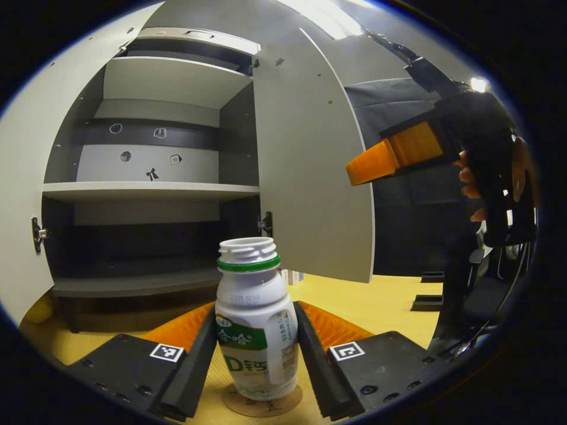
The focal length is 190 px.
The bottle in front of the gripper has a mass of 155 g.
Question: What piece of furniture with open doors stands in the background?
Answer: A cabinet with shelves

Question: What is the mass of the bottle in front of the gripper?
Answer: 155 g

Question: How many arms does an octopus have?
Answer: Eight

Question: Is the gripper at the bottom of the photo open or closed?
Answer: The gripper is partly open, with its fingers on either side of the bottle.

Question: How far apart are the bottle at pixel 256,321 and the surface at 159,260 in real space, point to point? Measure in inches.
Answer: 20.0 inches

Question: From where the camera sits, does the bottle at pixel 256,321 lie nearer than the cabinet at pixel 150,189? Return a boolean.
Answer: True

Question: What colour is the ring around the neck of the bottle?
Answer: Green

